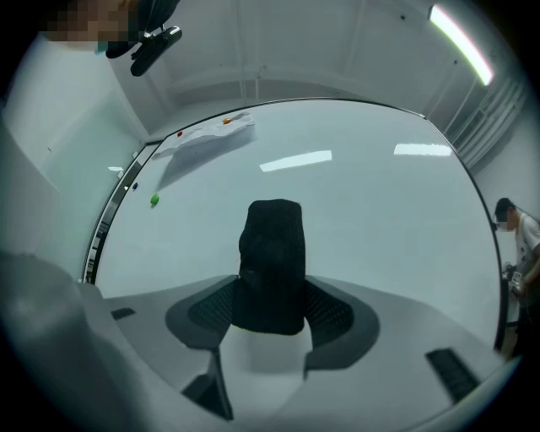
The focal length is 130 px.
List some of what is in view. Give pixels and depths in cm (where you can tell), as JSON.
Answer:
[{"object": "paper sheet", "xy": [207, 134]}, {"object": "whiteboard", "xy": [380, 219], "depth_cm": 12.3}]

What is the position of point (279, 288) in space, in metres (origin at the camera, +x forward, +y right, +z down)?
(0.090, 0.008, 0.057)

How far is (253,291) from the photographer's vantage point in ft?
0.302

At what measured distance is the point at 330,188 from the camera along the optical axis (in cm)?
15.8

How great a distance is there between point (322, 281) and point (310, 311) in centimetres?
2.7

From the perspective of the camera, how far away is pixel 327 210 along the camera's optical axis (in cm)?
14.5

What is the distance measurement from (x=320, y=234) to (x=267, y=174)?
0.402ft

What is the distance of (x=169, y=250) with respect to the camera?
175 mm

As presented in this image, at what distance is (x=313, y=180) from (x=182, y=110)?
2495 mm

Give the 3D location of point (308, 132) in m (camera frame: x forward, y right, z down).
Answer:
(0.231, 0.081, -0.171)

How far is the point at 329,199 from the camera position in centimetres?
15.1

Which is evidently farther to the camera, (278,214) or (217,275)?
(217,275)

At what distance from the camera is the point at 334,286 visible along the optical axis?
7.7cm

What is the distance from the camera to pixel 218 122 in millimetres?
379

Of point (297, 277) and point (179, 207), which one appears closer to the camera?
point (297, 277)

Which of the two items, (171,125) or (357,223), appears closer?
(357,223)

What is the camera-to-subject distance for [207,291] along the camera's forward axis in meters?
0.068

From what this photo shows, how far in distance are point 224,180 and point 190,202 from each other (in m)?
0.078
